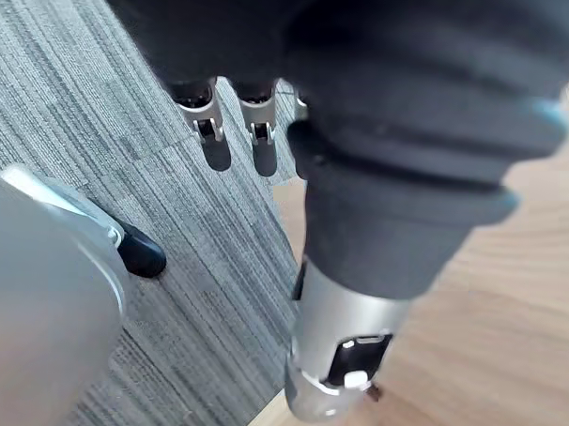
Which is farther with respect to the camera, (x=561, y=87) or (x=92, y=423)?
(x=92, y=423)

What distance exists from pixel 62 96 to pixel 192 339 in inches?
19.64

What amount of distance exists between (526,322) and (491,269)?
5.5cm

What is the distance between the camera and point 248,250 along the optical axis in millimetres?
638

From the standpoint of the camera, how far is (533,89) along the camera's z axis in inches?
1.55

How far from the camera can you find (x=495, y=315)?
275 millimetres

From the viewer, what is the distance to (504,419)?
30.9 cm

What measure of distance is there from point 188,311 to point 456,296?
18.87 inches

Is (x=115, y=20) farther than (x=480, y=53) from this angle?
Yes

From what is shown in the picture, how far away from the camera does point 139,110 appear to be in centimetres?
56.5

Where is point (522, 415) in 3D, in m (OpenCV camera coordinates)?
(0.259, 0.220, 0.287)

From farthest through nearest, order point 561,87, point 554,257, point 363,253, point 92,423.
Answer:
point 92,423
point 554,257
point 363,253
point 561,87

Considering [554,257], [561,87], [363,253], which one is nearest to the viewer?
[561,87]

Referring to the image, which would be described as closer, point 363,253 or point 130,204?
point 363,253

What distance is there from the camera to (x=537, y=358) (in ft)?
0.831

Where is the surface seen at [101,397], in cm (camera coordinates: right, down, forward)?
(-31.7, 32.2, 49.8)

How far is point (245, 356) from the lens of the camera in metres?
0.617

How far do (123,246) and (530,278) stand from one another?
1.849ft

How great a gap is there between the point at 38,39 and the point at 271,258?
0.576 m

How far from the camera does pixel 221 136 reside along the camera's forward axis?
17.0cm

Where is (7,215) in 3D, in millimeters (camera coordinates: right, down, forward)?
(-172, 2, 185)

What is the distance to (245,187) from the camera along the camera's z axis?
64.8 centimetres

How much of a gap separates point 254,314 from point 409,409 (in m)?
0.346
